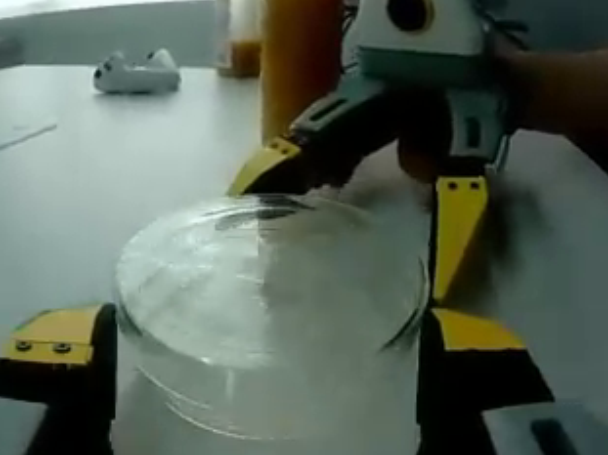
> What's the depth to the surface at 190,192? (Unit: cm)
Around 27.8 cm.
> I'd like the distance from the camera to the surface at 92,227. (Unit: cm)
Looks like 22.8 cm.
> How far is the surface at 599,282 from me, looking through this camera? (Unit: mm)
187 mm, roughly.
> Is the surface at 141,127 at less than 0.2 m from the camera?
nope
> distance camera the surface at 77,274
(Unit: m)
It's roughly 0.188 m from the lens.
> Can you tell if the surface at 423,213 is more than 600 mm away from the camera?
nope
